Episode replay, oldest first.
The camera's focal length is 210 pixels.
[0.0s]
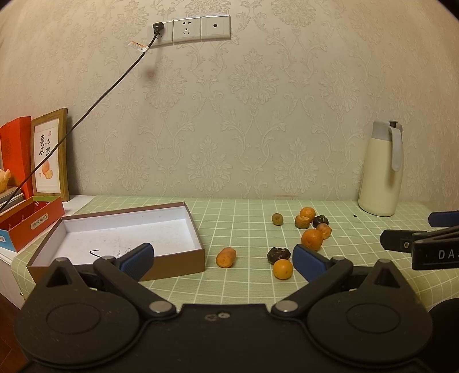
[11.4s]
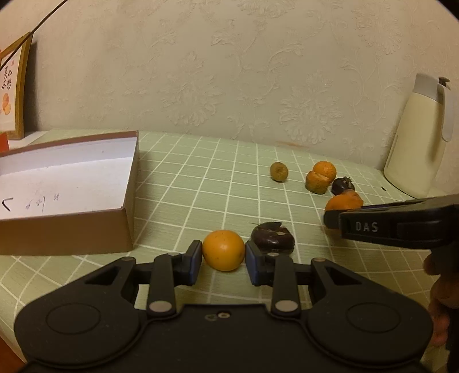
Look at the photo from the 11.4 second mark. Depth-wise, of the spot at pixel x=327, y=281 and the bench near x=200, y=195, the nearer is the spot at pixel x=327, y=281.
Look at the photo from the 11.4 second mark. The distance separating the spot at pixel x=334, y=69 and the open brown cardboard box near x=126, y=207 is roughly 45.8 centimeters.
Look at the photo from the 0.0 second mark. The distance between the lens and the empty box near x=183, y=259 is 32.0 centimeters.
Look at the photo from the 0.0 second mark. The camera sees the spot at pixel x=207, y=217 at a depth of 53.3 centimeters.
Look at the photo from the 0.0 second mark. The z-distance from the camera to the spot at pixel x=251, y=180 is 64.6 centimeters.
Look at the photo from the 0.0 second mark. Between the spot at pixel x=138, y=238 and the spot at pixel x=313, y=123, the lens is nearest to the spot at pixel x=138, y=238.
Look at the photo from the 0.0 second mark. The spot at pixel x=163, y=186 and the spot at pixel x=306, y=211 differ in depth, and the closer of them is the spot at pixel x=306, y=211.
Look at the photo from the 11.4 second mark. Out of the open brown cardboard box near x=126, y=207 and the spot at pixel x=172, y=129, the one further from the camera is the spot at pixel x=172, y=129.
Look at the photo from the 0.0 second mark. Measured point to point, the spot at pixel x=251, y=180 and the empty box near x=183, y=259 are 38.5 centimeters apart.
